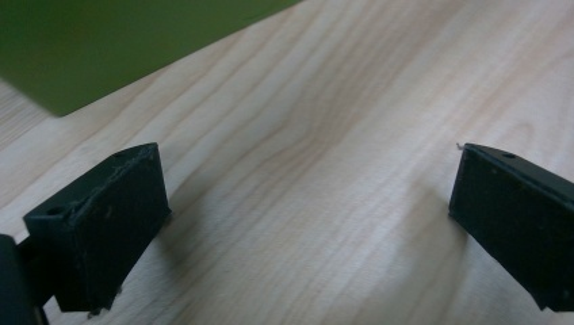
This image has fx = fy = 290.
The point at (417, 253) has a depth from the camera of 0.094 meters.
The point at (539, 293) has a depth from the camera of 0.064 meters.
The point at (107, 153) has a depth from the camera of 0.106 meters.
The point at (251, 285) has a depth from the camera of 0.090 meters.
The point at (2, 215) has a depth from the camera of 0.097 meters.
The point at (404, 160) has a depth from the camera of 0.106 meters.
